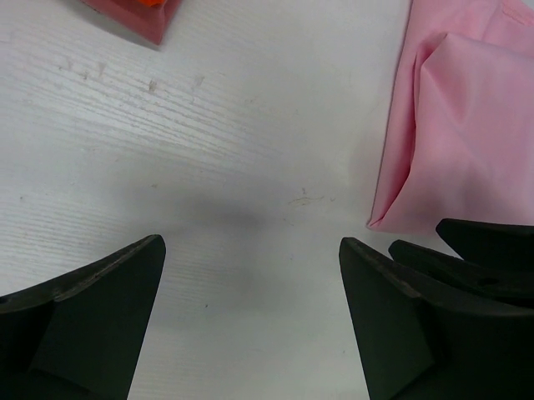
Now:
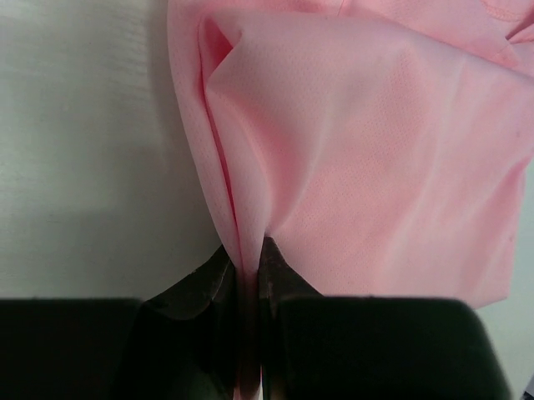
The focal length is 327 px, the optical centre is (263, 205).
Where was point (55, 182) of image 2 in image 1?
[302, 93]
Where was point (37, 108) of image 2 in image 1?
[304, 59]
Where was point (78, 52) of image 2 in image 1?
[324, 40]
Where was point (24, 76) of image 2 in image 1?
[304, 46]
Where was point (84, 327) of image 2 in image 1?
on the gripper
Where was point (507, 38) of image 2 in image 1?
out of view
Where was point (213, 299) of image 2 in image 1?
on the gripper
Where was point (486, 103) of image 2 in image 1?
out of view
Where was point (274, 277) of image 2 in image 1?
on the gripper
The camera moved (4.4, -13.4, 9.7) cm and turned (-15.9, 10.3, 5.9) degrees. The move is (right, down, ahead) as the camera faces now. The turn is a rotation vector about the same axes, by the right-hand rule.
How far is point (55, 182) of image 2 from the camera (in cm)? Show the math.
Match in image 1: (302, 93)
Lens distortion: small
Corrected for the turn = (302, 93) rotated by (15.9, -10.3, -5.9) degrees = (225, -23)
Parallax in y = -23 − 182 = -205 px
Pixels from centre = -23 − 205 = -228 px
Depth = (focal length × move down − pixels from centre × move ahead) ÷ parallax = (327 × (-13.4) − (-228) × 9.7) ÷ (-205) = (-4381.8 − (-2211.6)) ÷ (-205) = -2170.2 ÷ (-205) = 10.6 cm
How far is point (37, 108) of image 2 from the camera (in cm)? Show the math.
Match in image 1: (304, 59)
Lens distortion: small
Corrected for the turn = (304, 59) rotated by (15.9, -10.3, -5.9) degrees = (223, -70)
Parallax in x = 223 − 37 = 186 px
Pixels from centre = 223 − 263 = -40 px
Depth = (focal length × move right − pixels from centre × move ahead) ÷ parallax = (327 × 4.4 − (-40) × 9.7) ÷ 186 = (1438.8 − (-388)) ÷ 186 = 1826.8 ÷ 186 = 9.8 cm
